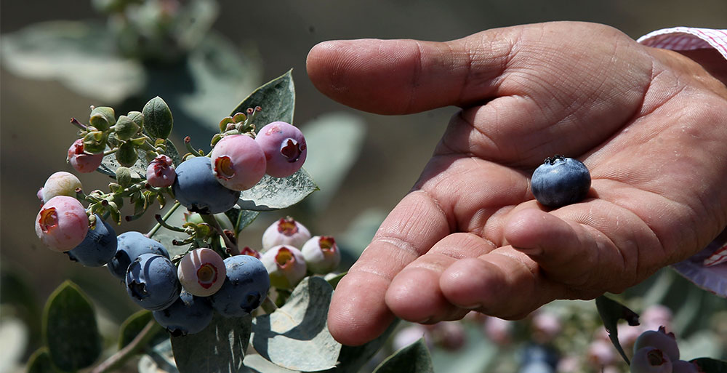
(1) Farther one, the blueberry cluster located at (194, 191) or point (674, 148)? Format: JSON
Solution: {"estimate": "point (674, 148)"}
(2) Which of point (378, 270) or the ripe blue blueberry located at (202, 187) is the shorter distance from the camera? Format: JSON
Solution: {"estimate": "ripe blue blueberry located at (202, 187)"}
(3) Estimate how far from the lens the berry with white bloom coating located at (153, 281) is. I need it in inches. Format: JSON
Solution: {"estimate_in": 10.0}
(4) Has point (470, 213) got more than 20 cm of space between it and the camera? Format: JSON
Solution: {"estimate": true}
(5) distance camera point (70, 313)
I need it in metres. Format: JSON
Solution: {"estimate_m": 0.341}
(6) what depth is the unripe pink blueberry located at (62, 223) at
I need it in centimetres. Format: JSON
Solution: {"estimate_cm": 25.0}
